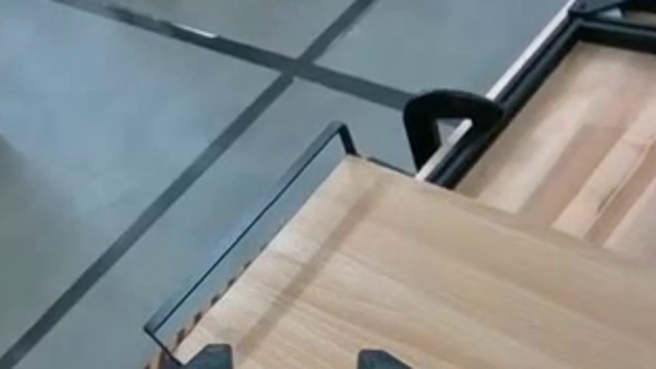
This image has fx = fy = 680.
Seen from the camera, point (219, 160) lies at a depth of 2.21m.
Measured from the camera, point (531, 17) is 2.18m away.
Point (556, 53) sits 0.72m from the camera.
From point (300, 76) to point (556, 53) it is 1.69m.
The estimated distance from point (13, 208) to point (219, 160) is 0.83m.
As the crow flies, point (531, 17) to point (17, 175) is 1.88m.
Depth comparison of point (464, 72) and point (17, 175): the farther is point (17, 175).
